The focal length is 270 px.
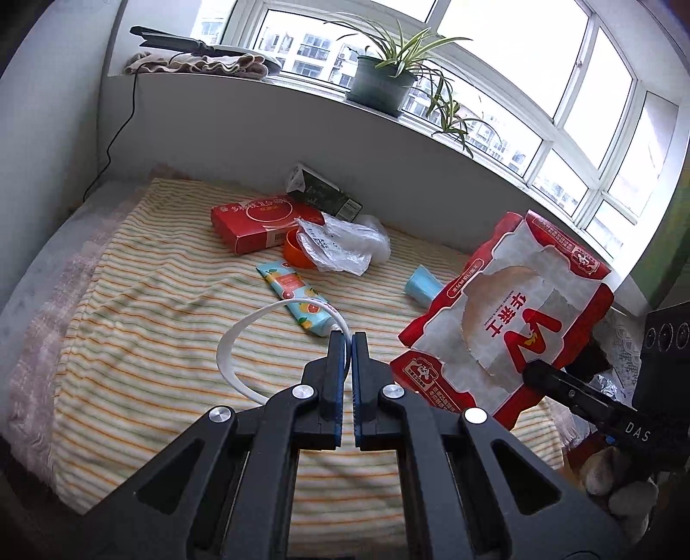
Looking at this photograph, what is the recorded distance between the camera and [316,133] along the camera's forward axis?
1.112 feet

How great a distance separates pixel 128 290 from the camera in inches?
7.24

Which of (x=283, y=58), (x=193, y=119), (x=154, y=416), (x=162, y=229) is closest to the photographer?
(x=154, y=416)

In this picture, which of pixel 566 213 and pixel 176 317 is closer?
pixel 176 317

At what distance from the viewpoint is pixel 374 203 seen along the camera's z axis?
42.0 centimetres

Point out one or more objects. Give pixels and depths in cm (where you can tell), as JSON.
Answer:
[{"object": "red box", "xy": [259, 224], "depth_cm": 27.8}, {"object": "white strip", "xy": [242, 328]}, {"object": "tube", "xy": [298, 297]}, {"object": "striped bed cover", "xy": [151, 345], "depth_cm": 16.3}, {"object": "clear plastic bag", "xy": [341, 246]}]

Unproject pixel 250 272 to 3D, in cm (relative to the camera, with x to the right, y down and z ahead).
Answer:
(-9.4, 0.0, 25.2)

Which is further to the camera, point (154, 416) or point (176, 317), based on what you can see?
point (176, 317)

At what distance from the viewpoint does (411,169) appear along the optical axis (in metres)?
0.38

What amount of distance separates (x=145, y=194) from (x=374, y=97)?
476 millimetres

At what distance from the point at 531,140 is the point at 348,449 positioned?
157.6 centimetres

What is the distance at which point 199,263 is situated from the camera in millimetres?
240

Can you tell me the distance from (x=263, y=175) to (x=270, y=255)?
0.16m

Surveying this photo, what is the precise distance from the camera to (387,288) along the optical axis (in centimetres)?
31.3

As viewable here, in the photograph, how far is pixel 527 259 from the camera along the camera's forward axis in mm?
157

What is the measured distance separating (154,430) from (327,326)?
0.17 meters

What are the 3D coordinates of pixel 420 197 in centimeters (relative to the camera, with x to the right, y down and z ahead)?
(12.4, -12.4, 41.7)

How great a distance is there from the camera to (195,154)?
329 millimetres
